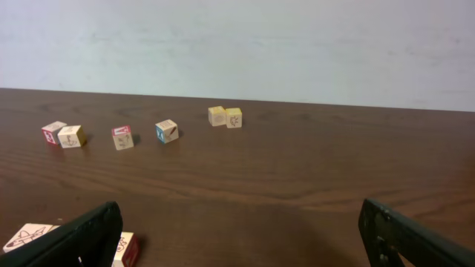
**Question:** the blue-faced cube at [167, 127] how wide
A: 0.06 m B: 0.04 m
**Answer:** B: 0.04 m

